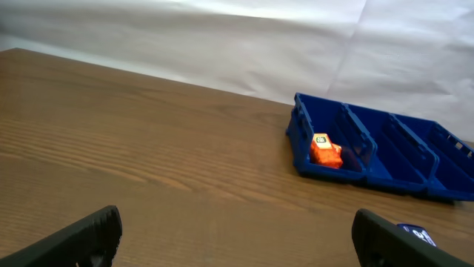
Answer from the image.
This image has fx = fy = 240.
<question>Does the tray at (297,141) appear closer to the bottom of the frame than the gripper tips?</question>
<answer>no</answer>
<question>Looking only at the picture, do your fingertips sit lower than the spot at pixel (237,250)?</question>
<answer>no</answer>
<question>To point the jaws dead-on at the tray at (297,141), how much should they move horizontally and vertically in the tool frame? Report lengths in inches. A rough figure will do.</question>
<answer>4 inches right / 5 inches down</answer>
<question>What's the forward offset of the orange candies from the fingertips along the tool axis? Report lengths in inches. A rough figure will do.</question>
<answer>10 inches</answer>
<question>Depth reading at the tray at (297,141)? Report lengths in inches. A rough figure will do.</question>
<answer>16 inches</answer>
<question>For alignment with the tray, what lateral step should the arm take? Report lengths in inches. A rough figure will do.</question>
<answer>4 inches right</answer>
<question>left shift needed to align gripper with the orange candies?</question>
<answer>no</answer>
